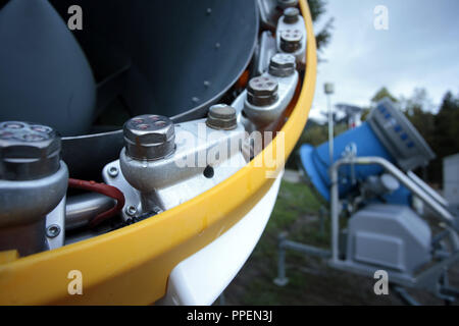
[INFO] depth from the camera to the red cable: 38.4cm
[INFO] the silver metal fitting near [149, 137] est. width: 5.1cm
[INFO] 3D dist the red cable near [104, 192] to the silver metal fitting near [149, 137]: 8.5cm
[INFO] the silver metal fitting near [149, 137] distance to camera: 35.5cm
